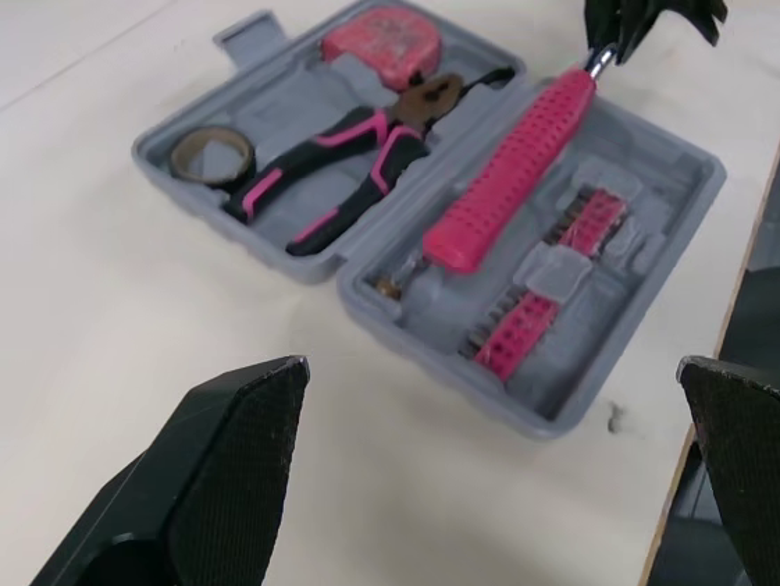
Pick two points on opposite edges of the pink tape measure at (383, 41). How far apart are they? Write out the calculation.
Physical span ≈ 6.3 cm
Edges: (341, 23), (437, 65)
Span in the image = √((437 − 341)² + (65 − 23)²) = 105 px
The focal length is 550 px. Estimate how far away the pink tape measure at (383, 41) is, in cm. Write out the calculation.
Distance from the camera = focal length × physical span ÷ span in the image = 550 × 6.3 ÷ 105 = 33.0 cm
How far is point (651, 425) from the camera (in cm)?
24.0
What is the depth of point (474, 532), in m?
0.209
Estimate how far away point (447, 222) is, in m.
0.210
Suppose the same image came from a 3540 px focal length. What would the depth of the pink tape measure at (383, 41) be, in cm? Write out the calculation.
Distance from the camera = focal length × physical span ÷ span in the image = 3540 × 6.3 ÷ 105 = 212.4 cm
